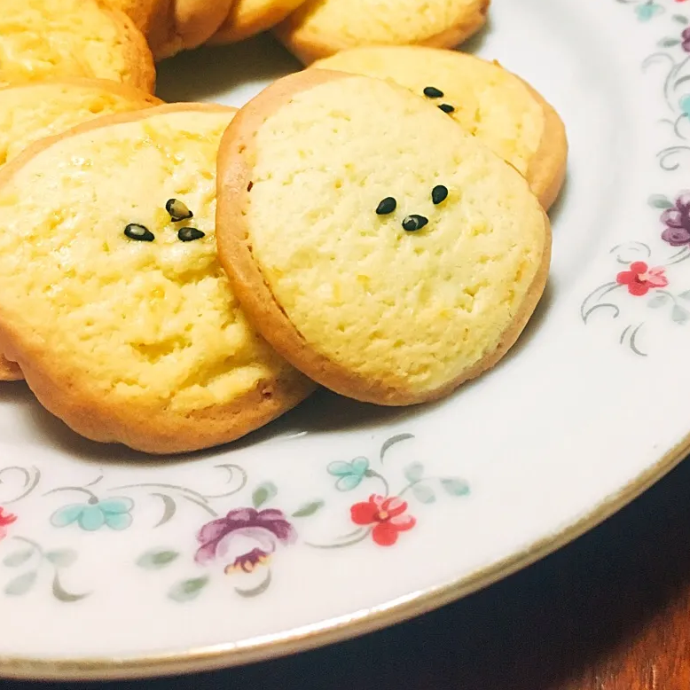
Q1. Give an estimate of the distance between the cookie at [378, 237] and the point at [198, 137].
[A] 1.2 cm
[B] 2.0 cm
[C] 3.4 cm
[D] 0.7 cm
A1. [C]

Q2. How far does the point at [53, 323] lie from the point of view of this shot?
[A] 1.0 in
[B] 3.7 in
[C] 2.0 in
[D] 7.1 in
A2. [D]

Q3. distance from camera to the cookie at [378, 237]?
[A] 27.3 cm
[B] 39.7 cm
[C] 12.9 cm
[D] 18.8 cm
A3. [D]

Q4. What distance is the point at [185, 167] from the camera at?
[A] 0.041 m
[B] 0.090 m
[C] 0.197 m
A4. [C]

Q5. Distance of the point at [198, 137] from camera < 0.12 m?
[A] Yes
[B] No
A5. [B]

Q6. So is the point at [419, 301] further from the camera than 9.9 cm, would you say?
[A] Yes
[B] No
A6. [A]

